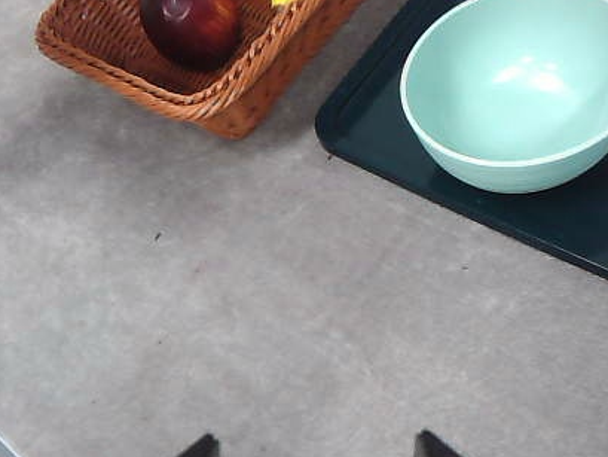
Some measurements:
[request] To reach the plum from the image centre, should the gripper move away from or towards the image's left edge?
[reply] towards
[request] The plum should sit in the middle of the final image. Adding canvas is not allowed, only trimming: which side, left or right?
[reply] right
